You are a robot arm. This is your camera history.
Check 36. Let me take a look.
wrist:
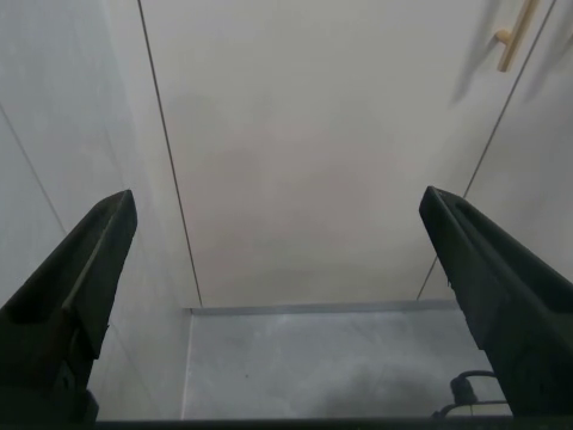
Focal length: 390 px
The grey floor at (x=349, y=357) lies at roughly 74.4 centimetres from the camera.
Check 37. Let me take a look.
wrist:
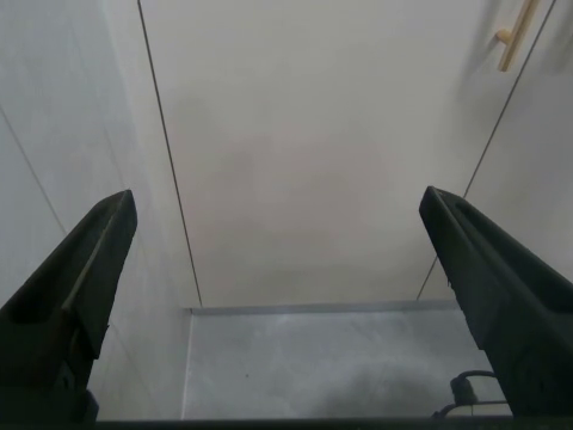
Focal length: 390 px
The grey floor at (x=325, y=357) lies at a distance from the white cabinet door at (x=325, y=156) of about 41.5 centimetres.
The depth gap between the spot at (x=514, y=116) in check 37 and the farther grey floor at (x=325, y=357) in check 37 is 23.3 centimetres.
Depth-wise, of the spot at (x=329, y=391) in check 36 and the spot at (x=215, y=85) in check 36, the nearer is the spot at (x=215, y=85) in check 36.
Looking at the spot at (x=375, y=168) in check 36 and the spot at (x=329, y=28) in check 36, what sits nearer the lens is the spot at (x=329, y=28) in check 36.
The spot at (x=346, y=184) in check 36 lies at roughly 54.7 centimetres from the camera.
